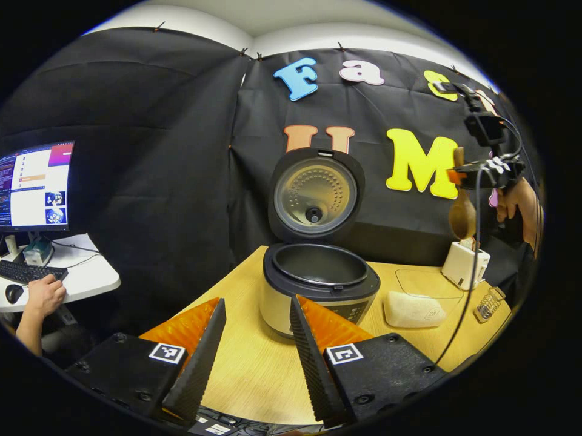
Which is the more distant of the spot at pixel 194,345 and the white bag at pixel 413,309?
the white bag at pixel 413,309
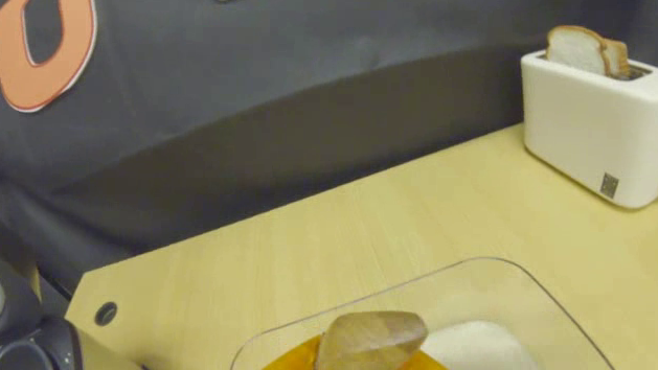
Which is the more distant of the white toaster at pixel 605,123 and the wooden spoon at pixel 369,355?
the white toaster
